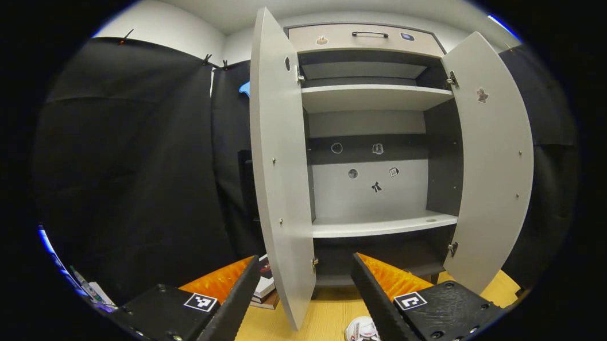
Which one's further back, the surface at <354, 186> or the surface at <262, 136>? Answer in a sentence.
Between the surface at <354, 186> and the surface at <262, 136>, the object deeper in the scene is the surface at <354, 186>.
please estimate depth for the surface at <268, 186>
Answer in a sentence.
Relative to the camera, the surface at <268, 186> sits at a depth of 222 mm.
Of the two, the surface at <187, 136> and the surface at <383, 281>, which is closest to the camera? Answer in a sentence.
Of the surface at <187, 136> and the surface at <383, 281>, the camera is closer to the surface at <383, 281>.
Is the surface at <200, 222> farther from the camera than the surface at <436, 232>, or is it the other way around? Answer in a sentence.
Of the surface at <200, 222> and the surface at <436, 232>, the one with the larger depth is the surface at <200, 222>.
